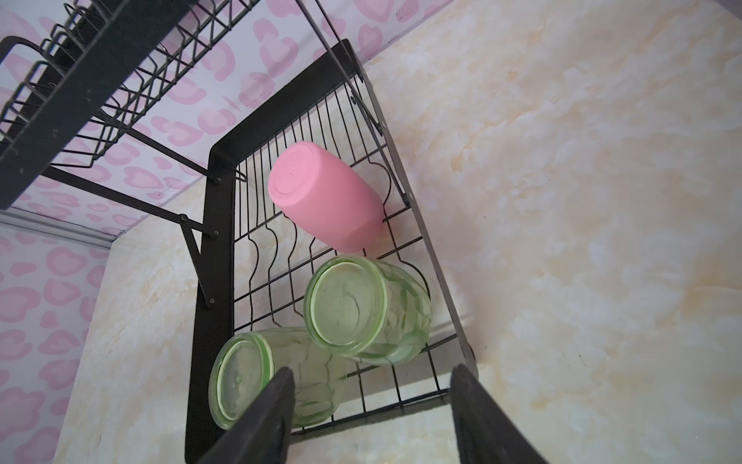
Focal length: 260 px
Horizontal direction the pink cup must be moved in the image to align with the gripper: right.
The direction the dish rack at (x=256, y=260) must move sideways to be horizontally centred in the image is right.
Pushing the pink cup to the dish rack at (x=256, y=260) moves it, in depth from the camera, farther
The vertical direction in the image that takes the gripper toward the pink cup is up.
